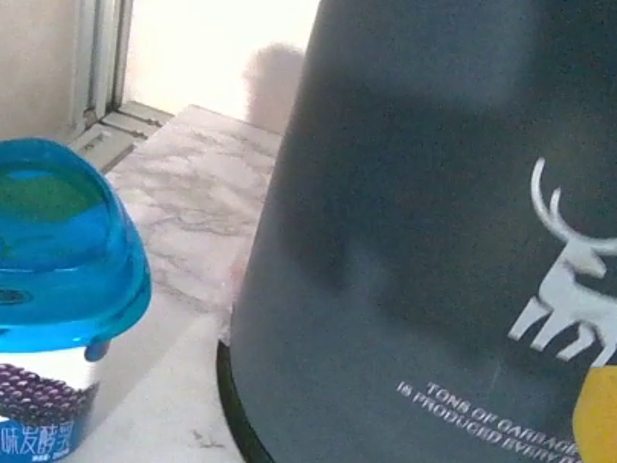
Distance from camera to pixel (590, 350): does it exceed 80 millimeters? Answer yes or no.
yes
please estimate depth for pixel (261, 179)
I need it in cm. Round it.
About 48 centimeters from the camera.
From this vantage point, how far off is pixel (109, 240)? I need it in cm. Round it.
20 centimeters from the camera.
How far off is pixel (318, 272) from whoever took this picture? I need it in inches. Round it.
It's about 8 inches away.
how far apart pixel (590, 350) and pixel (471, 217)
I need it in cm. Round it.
My estimate is 5 centimeters.
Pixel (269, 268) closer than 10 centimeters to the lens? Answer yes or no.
no
